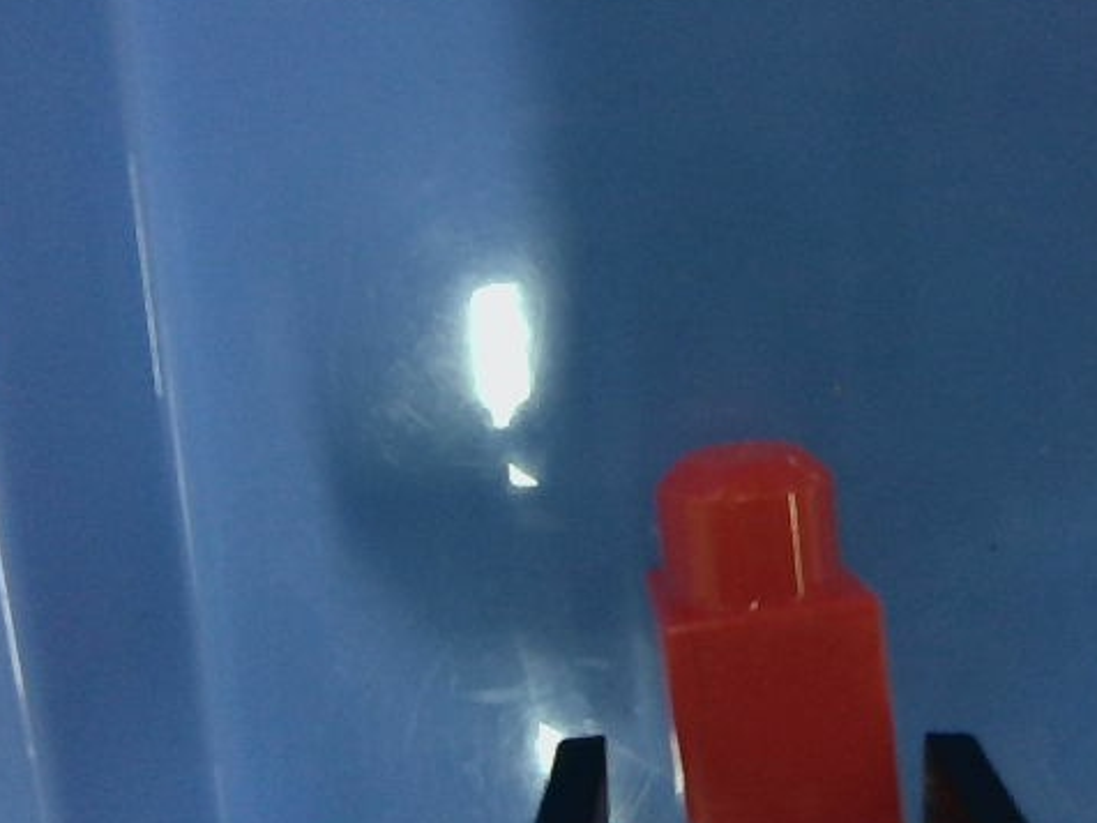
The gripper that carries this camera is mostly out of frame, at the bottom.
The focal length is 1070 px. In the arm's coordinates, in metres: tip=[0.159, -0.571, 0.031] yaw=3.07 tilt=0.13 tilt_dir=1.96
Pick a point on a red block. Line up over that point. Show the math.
Red block: at (775, 688)
Going straight down, the gripper lands at: (764, 794)
Offset right in the image ≈ 0.002 m
Offset up in the image ≈ 0.016 m
Image right, in the arm's axes = (cos(yaw), sin(yaw)) = (cos(3.07), sin(3.07)) = (-0.997, 0.072)
Image up, in the arm's axes = (-sin(yaw), cos(yaw)) = (-0.072, -0.997)
Move = offset right * image right + offset up * image up = 0.002 * (-0.997, 0.072) + 0.016 * (-0.072, -0.997) = (-0.003, -0.016) m
Target = tip + move = (0.159, -0.571) + (-0.003, -0.016) = (0.156, -0.587) m
Length of the move = sqrt((-0.003)^2 + (-0.016)^2) = 0.016 m
Lined up before moving (within 0.02 m)? 0.016 < 0.02, so yes
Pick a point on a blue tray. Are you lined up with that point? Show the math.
Blue tray: at (284, 201)
Going straight down, the gripper lands at: (764, 794)
Offset right in the image ≈ -0.073 m
Offset up in the image ≈ 0.088 m
Image right, in the arm's axes = (cos(yaw), sin(yaw)) = (cos(3.07), sin(3.07)) = (-0.997, 0.072)
Image up, in the arm's axes = (-sin(yaw), cos(yaw)) = (-0.072, -0.997)
Move = offset right * image right + offset up * image up = -0.073 * (-0.997, 0.072) + 0.088 * (-0.072, -0.997) = (0.066, -0.093) m
Target = tip + move = (0.159, -0.571) + (0.066, -0.093) = (0.225, -0.664) m
Length of the move = sqrt(0.066^2 + (-0.093)^2) = 0.114 m
Lined up (within 0.02 m)? 0.114 >= 0.02, so no
